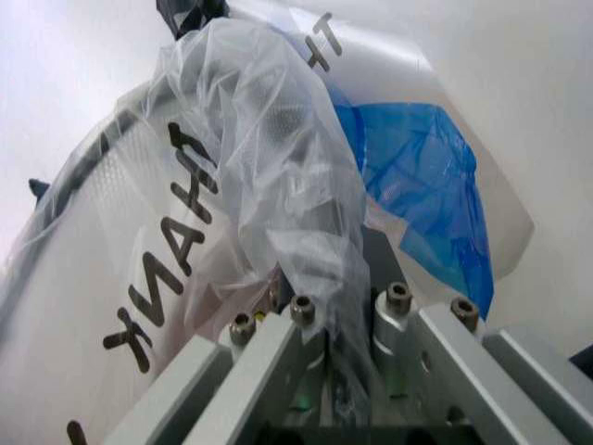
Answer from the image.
Query: Compared with the point at [480, 125], is the point at [267, 406] closer to the camera?
Result: yes
Query: Is the gap between the camera and the point at [86, 237] smaller than 28 cm?
Result: yes
Query: Is the camera closer to the point at [91, 298] than to the point at [577, 57]?
Result: yes
Query: Give me the range from the camera to the point at [464, 28]. [centimetres] Answer in a sentence.
Result: Its depth is about 28.2 cm.
Query: Find the distance between the point at [464, 28] and the point at [45, 144]. [centimetres] Tell me briefly.
Result: Estimated: 51.6 cm.
Query: Calculate the distance from the point at [267, 406] to the point at [480, 125]. [centimetres] Tell me briefly.
Result: Estimated: 32.4 cm.
Query: How far does the point at [577, 57] sit from the point at [91, 298], in centimetres? Answer in a sentence.
Result: My estimate is 41.8 cm.
Query: What distance is the point at [45, 144] from the camera at, in centimetres? Answer in a sentence.
Result: I'd say 40.3 cm.
